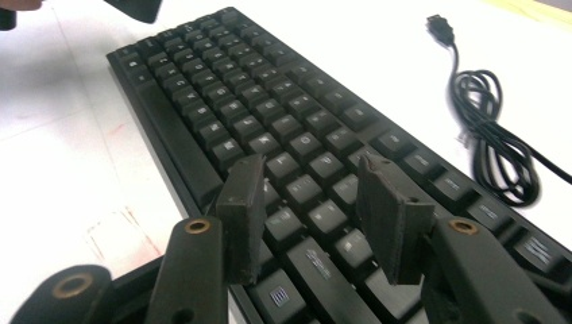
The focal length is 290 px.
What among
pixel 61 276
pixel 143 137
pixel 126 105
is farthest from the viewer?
pixel 126 105

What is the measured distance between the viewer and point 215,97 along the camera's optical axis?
197mm

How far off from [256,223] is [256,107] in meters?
0.12

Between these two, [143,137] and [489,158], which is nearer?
[489,158]

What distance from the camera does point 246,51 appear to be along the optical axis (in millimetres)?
229

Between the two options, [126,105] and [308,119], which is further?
[126,105]

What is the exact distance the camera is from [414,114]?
20.9 cm

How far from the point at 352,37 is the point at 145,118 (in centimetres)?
19.8

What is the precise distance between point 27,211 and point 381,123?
0.22m

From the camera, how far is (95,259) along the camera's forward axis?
0.15 meters

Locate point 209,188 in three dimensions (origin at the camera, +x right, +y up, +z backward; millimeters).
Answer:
(-40, -14, -153)

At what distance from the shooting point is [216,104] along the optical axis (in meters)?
0.19

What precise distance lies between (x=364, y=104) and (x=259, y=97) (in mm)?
68

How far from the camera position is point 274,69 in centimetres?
21.2

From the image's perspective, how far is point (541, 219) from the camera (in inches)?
6.10

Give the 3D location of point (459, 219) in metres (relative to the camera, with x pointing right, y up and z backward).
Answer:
(0.042, -0.014, -0.070)

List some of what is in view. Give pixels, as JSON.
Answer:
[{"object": "cable", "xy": [487, 135]}]

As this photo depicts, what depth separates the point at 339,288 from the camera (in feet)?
0.39
